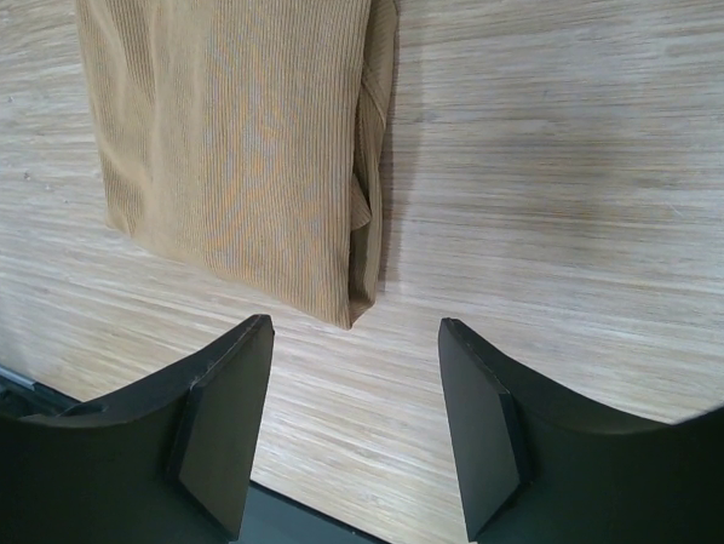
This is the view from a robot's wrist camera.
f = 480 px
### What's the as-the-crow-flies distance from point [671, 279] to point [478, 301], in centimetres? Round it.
7 centimetres.

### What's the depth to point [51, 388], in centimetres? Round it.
47 centimetres.

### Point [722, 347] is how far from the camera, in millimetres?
160 millimetres.

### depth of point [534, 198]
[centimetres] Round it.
17 centimetres.

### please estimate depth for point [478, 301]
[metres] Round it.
0.20 metres.

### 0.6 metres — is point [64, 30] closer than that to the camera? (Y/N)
Y.

